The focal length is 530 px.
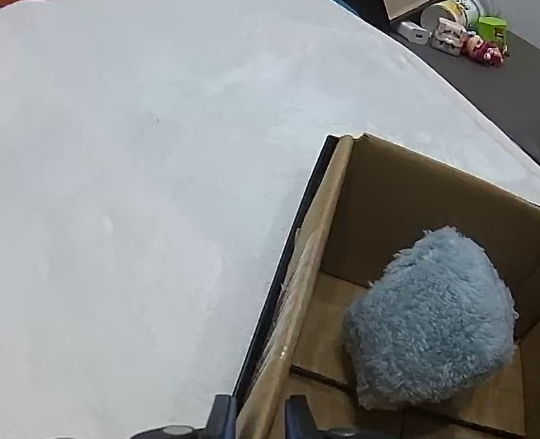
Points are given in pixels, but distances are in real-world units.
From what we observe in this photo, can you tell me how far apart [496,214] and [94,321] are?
199 mm

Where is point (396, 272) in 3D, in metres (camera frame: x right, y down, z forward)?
(0.051, 0.021, 0.206)

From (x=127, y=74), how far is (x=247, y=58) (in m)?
0.112

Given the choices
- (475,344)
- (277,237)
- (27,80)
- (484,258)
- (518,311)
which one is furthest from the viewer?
(27,80)

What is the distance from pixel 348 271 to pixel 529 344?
111 mm

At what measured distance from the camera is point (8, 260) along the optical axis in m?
0.261

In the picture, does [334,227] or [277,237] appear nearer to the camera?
[334,227]

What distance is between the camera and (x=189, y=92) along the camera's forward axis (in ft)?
1.335

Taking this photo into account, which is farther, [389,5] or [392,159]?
[389,5]

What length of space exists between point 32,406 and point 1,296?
0.221 feet

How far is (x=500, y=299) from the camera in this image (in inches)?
7.87

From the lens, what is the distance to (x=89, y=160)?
33.1 centimetres

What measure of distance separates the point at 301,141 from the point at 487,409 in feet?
0.745

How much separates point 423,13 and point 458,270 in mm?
603

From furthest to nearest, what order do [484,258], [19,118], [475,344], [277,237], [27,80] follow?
[27,80]
[19,118]
[277,237]
[484,258]
[475,344]

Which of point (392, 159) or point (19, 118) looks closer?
point (392, 159)

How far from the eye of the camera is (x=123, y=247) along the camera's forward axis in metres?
0.282

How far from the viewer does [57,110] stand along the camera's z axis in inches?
14.50

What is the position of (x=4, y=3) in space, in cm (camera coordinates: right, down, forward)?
(-59.2, -50.8, 100.8)

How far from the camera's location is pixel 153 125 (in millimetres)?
368

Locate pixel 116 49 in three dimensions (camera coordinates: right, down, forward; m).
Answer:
(-0.137, -0.157, 0.446)

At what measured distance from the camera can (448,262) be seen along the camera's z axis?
20.0cm

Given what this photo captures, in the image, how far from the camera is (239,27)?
0.511m
